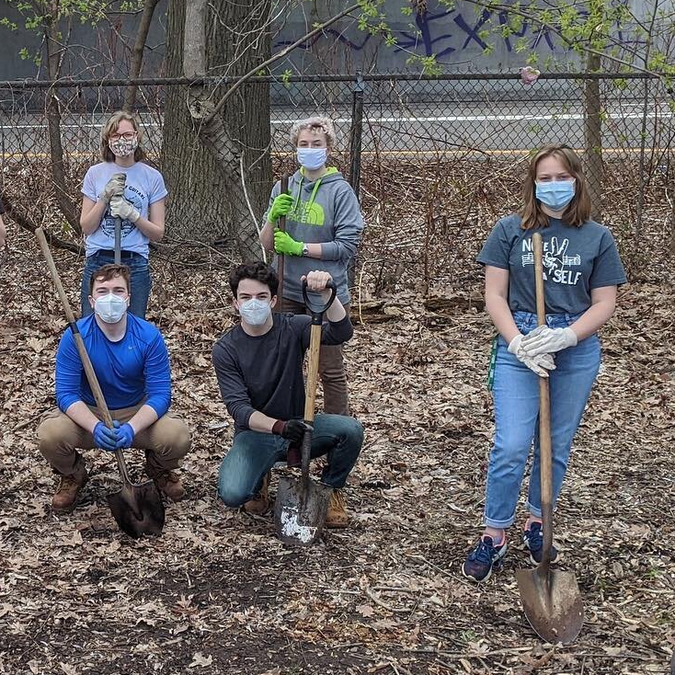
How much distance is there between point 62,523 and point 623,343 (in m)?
4.62

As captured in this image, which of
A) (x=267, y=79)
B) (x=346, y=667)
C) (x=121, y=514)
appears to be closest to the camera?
(x=346, y=667)

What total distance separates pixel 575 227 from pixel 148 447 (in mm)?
2150

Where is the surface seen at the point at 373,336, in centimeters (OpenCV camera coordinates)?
(25, -1, 881)

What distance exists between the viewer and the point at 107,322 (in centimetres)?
543

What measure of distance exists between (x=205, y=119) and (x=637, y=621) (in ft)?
15.9

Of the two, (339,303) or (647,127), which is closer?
(339,303)

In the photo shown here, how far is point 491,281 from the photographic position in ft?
16.3

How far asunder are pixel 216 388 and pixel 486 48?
3.12 meters

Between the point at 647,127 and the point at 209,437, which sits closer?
the point at 209,437

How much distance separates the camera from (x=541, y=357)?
477cm

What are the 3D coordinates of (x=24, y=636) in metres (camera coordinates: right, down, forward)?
(-1.17, 1.12, 4.53)

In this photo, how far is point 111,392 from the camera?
18.4 ft

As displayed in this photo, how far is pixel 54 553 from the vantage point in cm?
526

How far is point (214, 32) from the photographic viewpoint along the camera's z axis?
9539mm

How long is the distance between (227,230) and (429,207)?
1.56m

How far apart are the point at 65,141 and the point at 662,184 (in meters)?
4.79

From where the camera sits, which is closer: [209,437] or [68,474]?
[68,474]

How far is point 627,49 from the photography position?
1066 cm

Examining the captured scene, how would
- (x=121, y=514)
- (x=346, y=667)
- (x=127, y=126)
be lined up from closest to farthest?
(x=346, y=667)
(x=121, y=514)
(x=127, y=126)

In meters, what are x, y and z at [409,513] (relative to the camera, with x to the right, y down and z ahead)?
(0.33, 0.82, 5.83)

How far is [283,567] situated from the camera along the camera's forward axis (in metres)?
5.18

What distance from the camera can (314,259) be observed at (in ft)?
18.9
